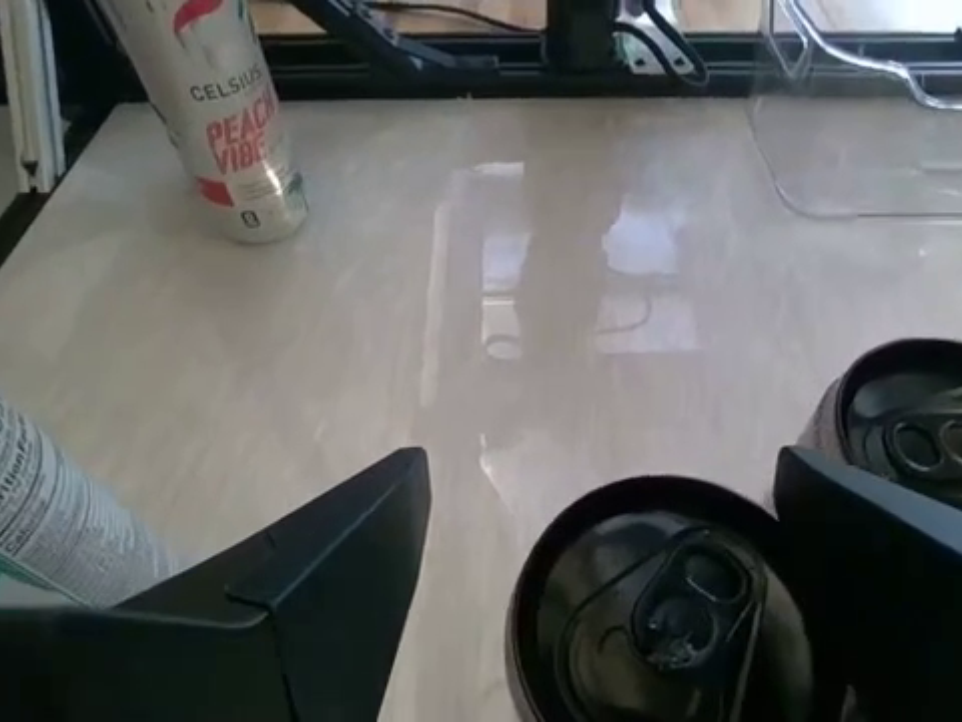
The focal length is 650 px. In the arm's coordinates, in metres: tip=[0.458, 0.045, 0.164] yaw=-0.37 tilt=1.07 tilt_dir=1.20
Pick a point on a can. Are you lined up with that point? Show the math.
Can: at (187, 39)
Where the gripper would land if it went straight down: (575, 714)
Error right in the image: about -0.177 m
Error up in the image: about 0.244 m
Image right, in the arm's axes = (cos(yaw), sin(yaw)) = (cos(-0.37), sin(-0.37)) = (0.932, -0.362)
Image up, in the arm's axes = (-sin(yaw), cos(yaw)) = (0.362, 0.932)
Move = error right * image right + error up * image up = -0.177 * (0.932, -0.362) + 0.244 * (0.362, 0.932) = (-0.077, 0.291) m
Goal = tip + move = (0.458, 0.045) + (-0.077, 0.291) = (0.381, 0.336) m
Distance to move = sqrt((-0.077)^2 + 0.291^2) = 0.301 m
Lined up (within 0.02 m)? 0.301 >= 0.02, so no
